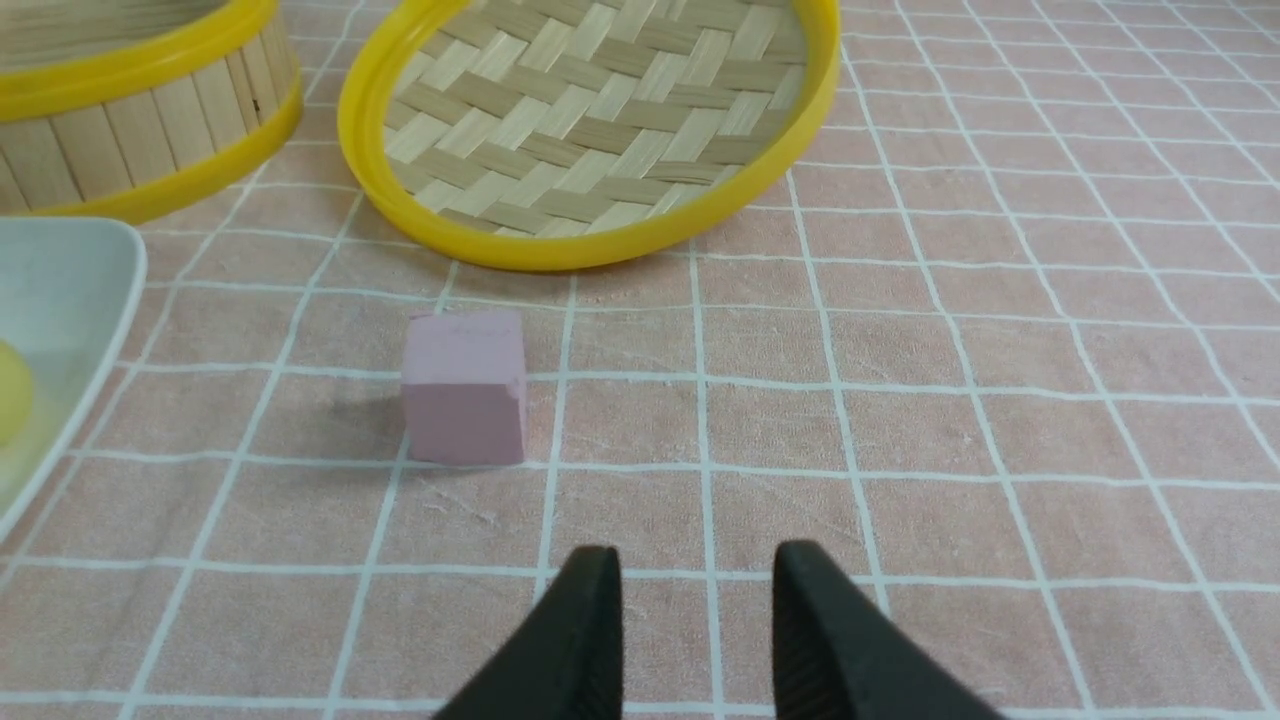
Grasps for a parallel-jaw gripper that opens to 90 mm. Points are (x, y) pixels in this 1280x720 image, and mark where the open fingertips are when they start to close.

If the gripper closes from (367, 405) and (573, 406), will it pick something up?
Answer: Yes

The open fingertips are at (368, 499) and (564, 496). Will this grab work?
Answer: No

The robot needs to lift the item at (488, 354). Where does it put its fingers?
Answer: [[380, 416], [559, 405]]

